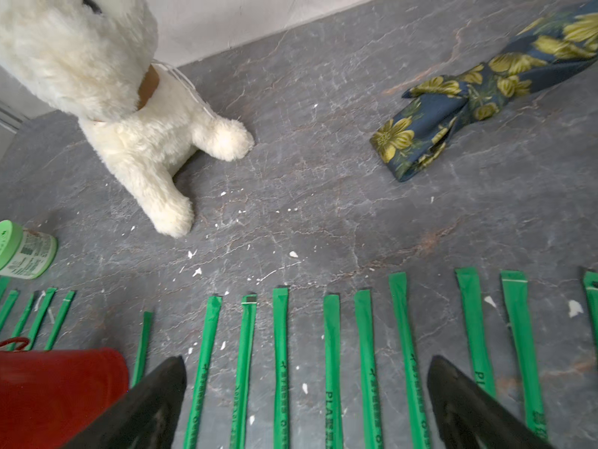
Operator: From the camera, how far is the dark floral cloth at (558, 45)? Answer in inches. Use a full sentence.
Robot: Seen from the camera, the dark floral cloth at (558, 45) lies at a depth of 7.6 inches.
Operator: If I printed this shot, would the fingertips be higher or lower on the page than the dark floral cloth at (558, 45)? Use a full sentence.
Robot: The fingertips are lower in the shot.
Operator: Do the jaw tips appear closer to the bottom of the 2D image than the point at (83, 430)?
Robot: No.
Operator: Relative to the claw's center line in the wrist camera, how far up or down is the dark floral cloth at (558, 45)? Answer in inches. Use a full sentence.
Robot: Looking through the wrist camera, the vertical separation between the gripper's forward line and the dark floral cloth at (558, 45) is 4.6 inches up.
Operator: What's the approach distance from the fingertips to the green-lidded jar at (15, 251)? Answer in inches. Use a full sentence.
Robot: Depth-wise, along the approach, the green-lidded jar at (15, 251) lies in front of the fingers by 8.2 inches.
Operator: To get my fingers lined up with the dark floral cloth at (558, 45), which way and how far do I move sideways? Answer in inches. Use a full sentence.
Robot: The side-to-side move that centers the gripper on the dark floral cloth at (558, 45) is 7.5 inches to the right.
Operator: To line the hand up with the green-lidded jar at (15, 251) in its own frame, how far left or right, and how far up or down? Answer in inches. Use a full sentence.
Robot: The in-plane displacement from the gripper axis to the green-lidded jar at (15, 251) amounts to 15.0 inches to the left and 3.3 inches down.
